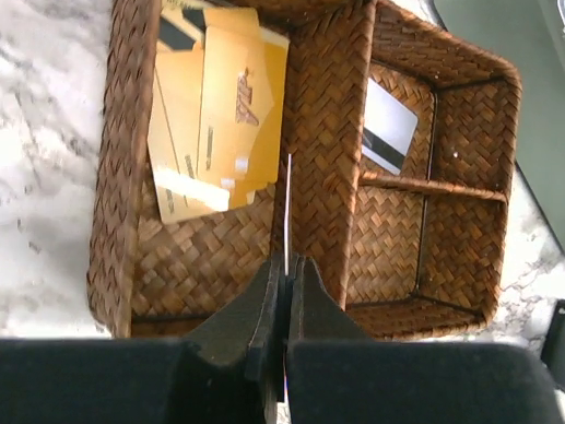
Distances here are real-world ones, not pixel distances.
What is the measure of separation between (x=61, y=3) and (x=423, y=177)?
282mm

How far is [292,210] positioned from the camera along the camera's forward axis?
0.868ft

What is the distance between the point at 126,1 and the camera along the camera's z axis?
200 mm

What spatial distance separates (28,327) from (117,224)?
85 mm

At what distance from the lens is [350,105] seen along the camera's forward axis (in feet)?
0.74

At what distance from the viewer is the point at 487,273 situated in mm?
307

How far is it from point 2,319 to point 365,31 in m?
0.23

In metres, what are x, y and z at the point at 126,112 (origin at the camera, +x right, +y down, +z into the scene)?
(-0.064, -0.041, 0.180)

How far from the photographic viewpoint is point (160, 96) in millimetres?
233

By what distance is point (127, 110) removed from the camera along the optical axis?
179 mm

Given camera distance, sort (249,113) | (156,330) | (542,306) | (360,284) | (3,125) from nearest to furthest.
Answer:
(3,125) → (156,330) → (249,113) → (360,284) → (542,306)

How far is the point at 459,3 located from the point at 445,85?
6.3cm

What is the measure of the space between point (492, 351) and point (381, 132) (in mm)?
312

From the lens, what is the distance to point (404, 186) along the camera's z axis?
0.26 m

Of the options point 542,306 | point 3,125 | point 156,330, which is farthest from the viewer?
point 542,306

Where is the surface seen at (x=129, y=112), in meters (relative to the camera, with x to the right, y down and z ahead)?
(-0.061, -0.040, 0.176)

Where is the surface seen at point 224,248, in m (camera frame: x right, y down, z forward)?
(-0.036, 0.023, 0.269)

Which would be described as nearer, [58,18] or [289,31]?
[58,18]

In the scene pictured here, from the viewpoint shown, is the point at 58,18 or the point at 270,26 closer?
the point at 58,18

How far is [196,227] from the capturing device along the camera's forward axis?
25.8 cm

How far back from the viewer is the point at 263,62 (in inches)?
10.35

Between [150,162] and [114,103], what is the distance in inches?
1.71

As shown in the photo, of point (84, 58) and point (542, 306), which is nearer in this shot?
point (84, 58)
